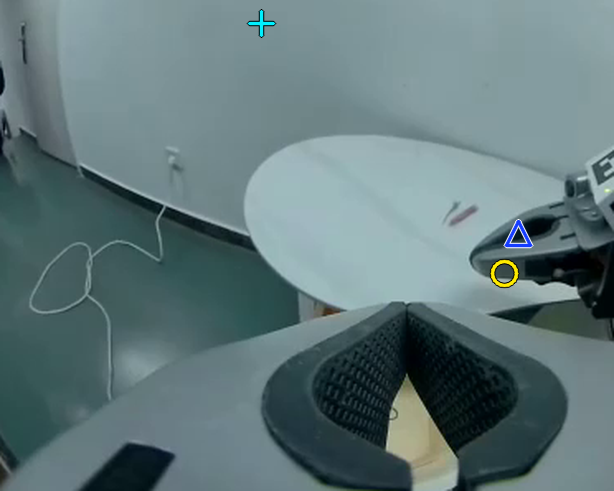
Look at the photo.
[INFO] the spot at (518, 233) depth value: 195mm.
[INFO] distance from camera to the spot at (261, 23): 652mm.
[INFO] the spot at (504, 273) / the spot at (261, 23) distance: 950mm.
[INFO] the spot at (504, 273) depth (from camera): 180mm.
